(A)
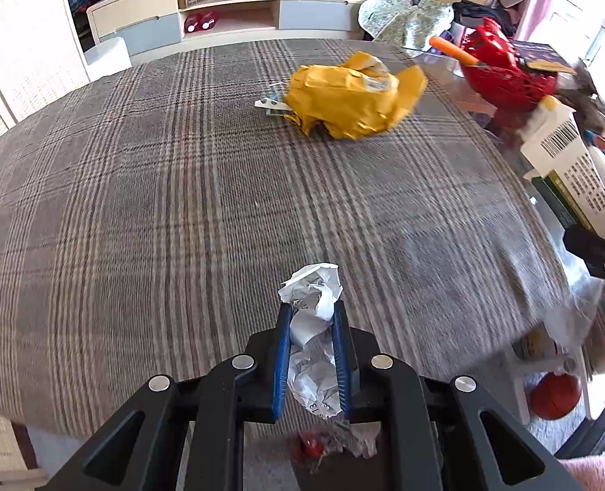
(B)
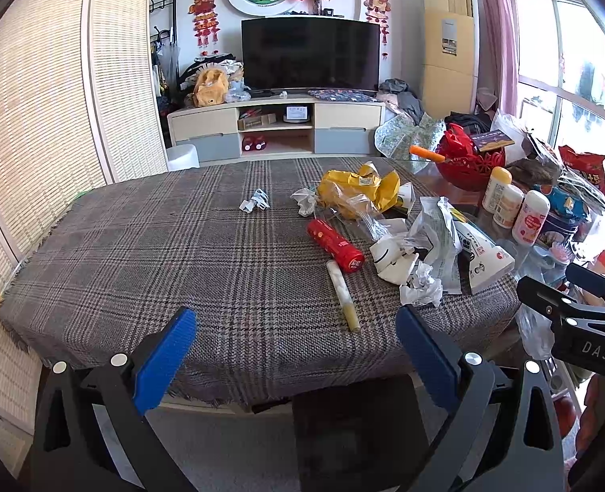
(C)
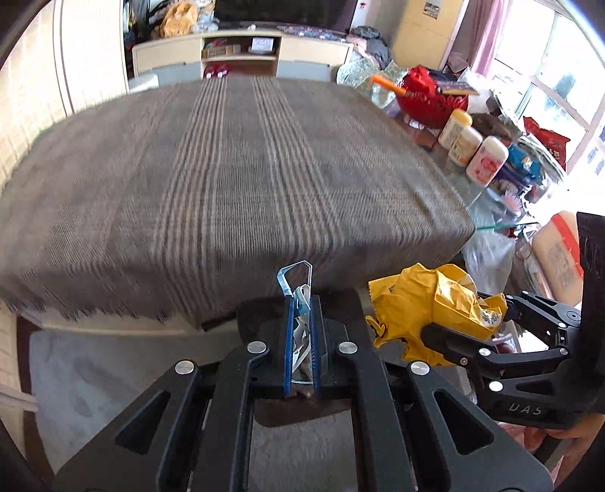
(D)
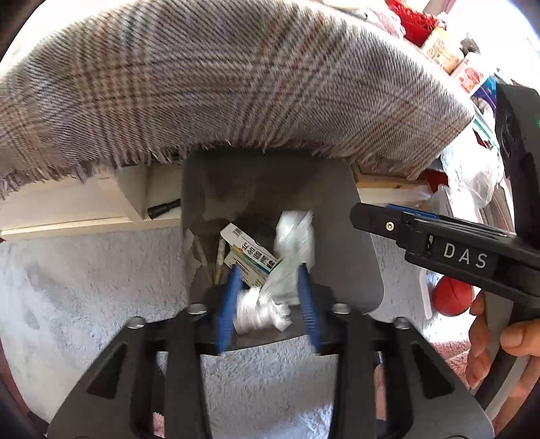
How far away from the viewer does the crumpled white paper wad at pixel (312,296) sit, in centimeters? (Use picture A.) 11.8 centimeters
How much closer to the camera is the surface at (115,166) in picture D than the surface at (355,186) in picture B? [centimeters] 18.8 centimeters
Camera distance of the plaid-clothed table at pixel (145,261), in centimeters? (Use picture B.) 31.7 centimeters
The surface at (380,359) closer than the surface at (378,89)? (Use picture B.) Yes
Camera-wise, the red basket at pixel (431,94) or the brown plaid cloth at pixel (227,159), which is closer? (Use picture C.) The brown plaid cloth
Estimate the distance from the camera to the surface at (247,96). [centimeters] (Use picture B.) 137.6 centimeters
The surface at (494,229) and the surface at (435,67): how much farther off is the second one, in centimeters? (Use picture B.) 91.6 centimeters
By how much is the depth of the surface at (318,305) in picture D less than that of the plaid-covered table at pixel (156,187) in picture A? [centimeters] 14.0 centimeters
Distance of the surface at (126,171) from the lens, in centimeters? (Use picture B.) 77.0 centimeters
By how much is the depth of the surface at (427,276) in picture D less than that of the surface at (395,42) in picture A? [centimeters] 55.6 centimeters
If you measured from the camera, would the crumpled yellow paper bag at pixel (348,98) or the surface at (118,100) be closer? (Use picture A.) The crumpled yellow paper bag at pixel (348,98)
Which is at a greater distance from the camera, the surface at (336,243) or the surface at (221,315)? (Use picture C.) The surface at (221,315)
